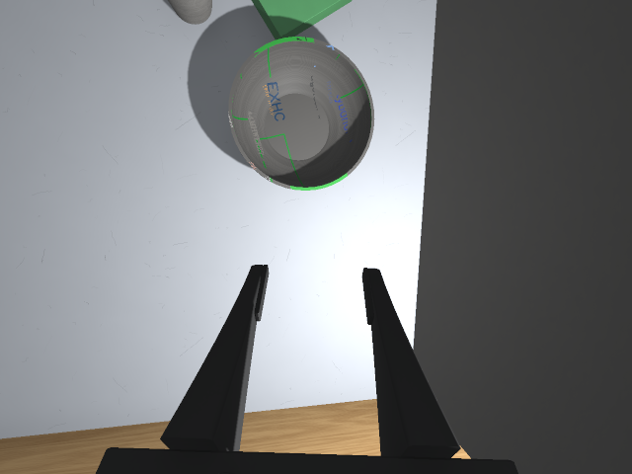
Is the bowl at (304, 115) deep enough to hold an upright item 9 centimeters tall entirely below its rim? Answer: no
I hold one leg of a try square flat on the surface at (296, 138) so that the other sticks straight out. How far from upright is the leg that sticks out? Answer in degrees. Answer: 0
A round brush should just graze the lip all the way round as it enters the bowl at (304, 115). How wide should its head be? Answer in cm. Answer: 16
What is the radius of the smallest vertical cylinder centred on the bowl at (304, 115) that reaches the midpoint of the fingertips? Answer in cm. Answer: 13
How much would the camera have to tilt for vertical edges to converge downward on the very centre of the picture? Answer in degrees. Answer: 14
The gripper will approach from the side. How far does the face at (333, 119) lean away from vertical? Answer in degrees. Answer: 56
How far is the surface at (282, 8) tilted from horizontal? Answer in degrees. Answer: 0
